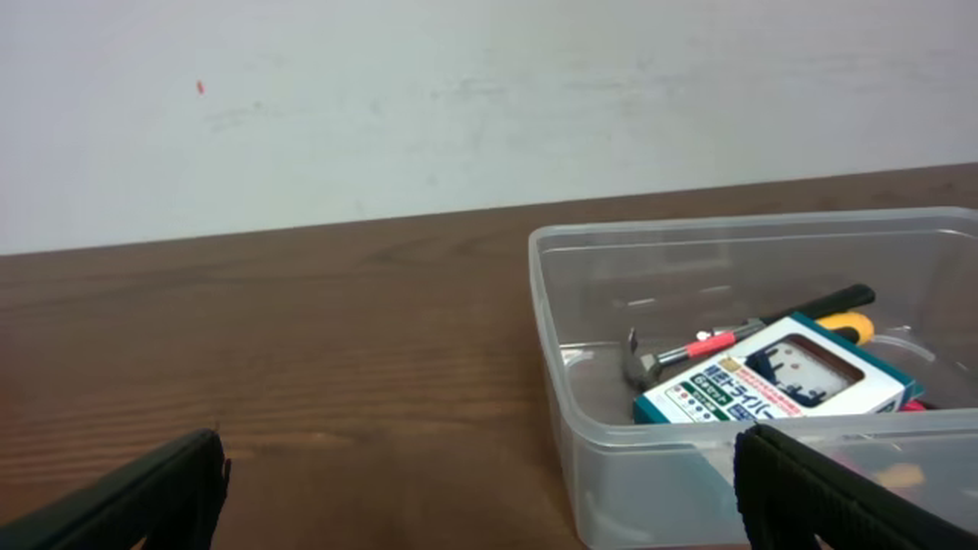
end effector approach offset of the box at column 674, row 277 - 25 centimeters
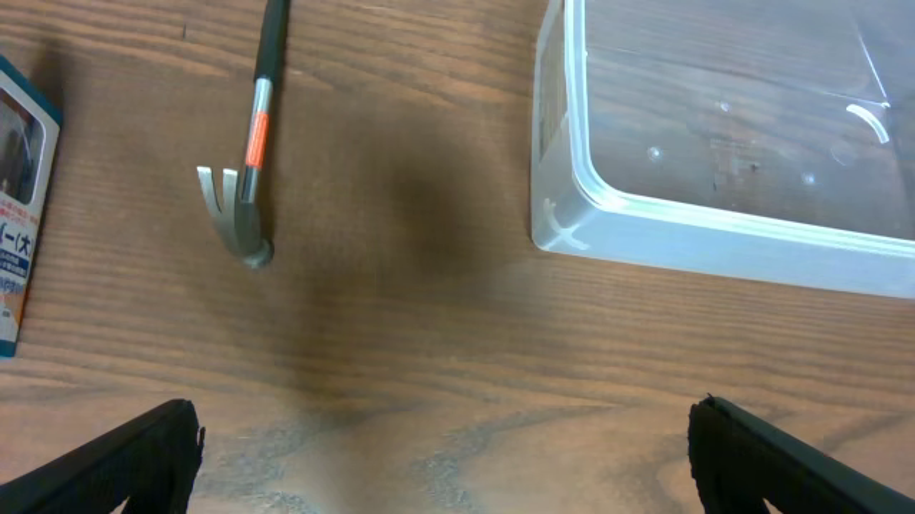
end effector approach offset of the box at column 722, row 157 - 25 centimeters
